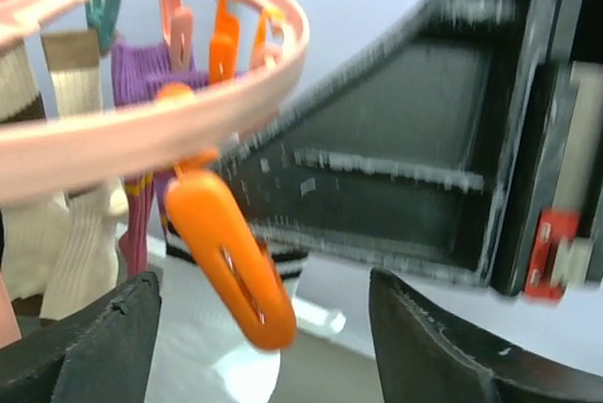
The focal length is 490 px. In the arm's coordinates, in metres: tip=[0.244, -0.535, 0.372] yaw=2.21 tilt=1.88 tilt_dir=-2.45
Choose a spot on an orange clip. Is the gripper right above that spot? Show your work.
Orange clip: pixel (223, 253)
Going straight down, the gripper lands at: (261, 281)
Offset right in the picture ≈ -0.013 m
Offset up in the picture ≈ -0.015 m (measured parallel to the ground, though from here the point appears above the landing spot)
Picture right, in the arm's axes = (cos(yaw), sin(yaw)) = (cos(2.21), sin(2.21)) = (-0.597, 0.803)
Picture up, in the arm's axes = (-sin(yaw), cos(yaw)) = (-0.803, -0.597)
Move = offset right × picture right + offset up × picture up = -0.013 × (-0.597, 0.803) + (-0.015) × (-0.803, -0.597) = (0.020, -0.001) m
New position = tip + move = (0.244, -0.535) + (0.020, -0.001) = (0.264, -0.536) m
Distance to move = √(0.020² + (-0.001)²) = 0.02002 m
Lined up (within 0.02 m)? 0.02002 ≥ 0.02, so no
